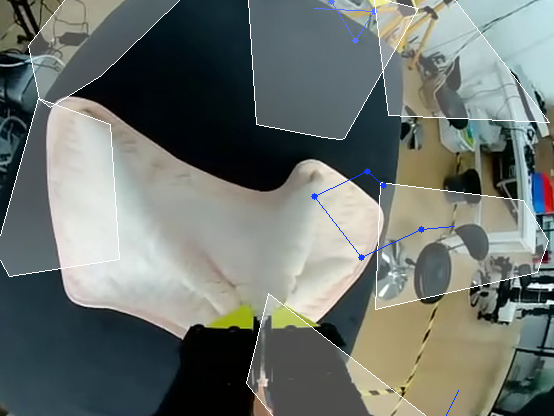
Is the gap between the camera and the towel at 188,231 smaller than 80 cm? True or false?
true
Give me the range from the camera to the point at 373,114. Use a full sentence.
The point at 373,114 is at a depth of 50.2 cm.
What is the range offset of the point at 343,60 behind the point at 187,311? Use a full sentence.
Taking the point at 187,311 as the reference, the point at 343,60 is farther away by 16.9 cm.
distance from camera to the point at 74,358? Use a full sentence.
The z-distance from the camera to the point at 74,358 is 25.0 cm.
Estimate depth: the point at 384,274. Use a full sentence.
The point at 384,274 lies at roughly 140.9 cm from the camera.
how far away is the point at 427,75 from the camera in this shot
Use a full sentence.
The point at 427,75 lies at roughly 188.5 cm from the camera.
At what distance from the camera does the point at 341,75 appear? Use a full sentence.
The point at 341,75 has a depth from the camera of 48.5 cm.
